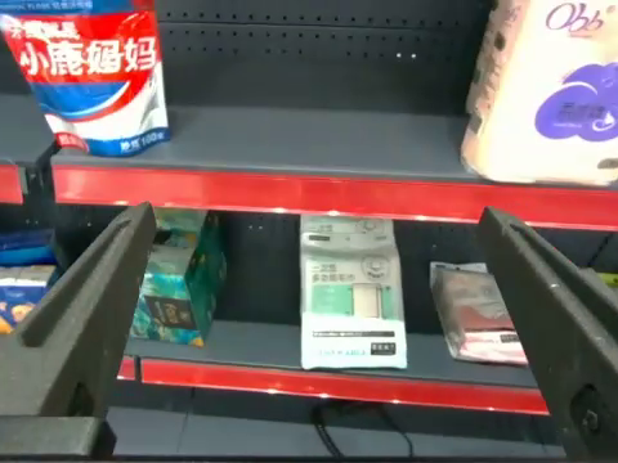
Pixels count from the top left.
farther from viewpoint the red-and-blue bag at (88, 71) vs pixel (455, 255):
pixel (455, 255)
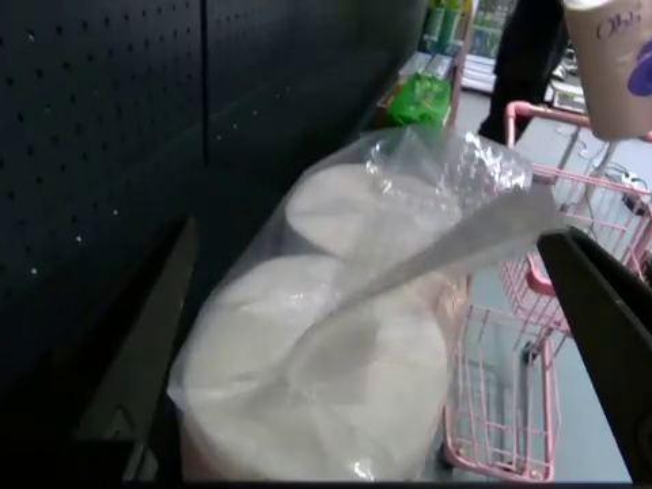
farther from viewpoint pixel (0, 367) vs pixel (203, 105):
pixel (203, 105)
